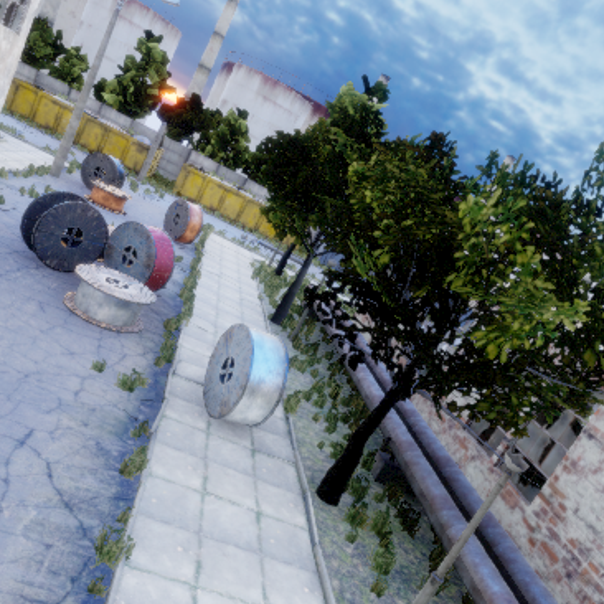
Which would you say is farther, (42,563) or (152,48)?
(152,48)

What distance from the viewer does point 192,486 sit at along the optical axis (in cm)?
864

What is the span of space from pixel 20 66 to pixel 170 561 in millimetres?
51784

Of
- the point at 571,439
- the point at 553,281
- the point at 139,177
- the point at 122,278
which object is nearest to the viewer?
the point at 553,281

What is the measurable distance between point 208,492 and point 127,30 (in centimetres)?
7946

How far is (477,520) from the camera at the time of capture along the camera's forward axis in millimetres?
6940

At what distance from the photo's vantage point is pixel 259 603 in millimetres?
6972

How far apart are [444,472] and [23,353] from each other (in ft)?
29.7

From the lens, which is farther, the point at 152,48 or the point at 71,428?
the point at 152,48

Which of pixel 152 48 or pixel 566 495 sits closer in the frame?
pixel 566 495

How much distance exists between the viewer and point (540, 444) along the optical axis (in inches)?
672

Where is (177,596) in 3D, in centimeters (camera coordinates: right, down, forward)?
(-156, 367, 641)

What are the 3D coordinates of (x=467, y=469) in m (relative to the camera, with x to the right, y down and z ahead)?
(4.59, 4.67, 14.58)

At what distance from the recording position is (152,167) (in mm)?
44860

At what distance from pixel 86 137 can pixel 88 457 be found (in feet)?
132

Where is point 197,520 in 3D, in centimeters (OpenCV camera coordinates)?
(-160, 334, 790)

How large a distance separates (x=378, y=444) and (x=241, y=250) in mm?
22138

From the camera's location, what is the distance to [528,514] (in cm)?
1201

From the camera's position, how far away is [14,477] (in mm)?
6921

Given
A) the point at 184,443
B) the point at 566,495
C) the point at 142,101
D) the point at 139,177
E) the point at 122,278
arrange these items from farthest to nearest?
the point at 142,101 > the point at 139,177 > the point at 122,278 > the point at 566,495 > the point at 184,443

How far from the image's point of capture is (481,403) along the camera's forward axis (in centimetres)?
821

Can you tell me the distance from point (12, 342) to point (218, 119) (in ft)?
160

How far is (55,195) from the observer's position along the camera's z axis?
14622mm
